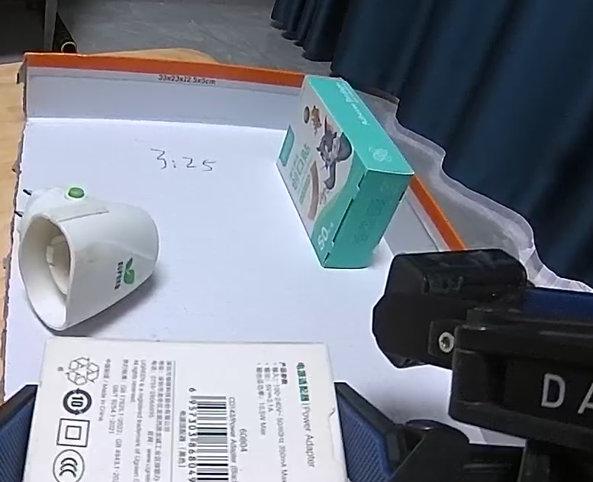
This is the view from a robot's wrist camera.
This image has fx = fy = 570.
the white plug-in diffuser at (85, 263) depth value (inches): 8.1
camera-to-spot at pixel (17, 468) distance (inches): 4.1
farther of the orange-rimmed white tray at (228, 77) and the spot at pixel (216, 310): orange-rimmed white tray at (228, 77)
the teal bandage box at (342, 179) observed depth (inches): 11.5
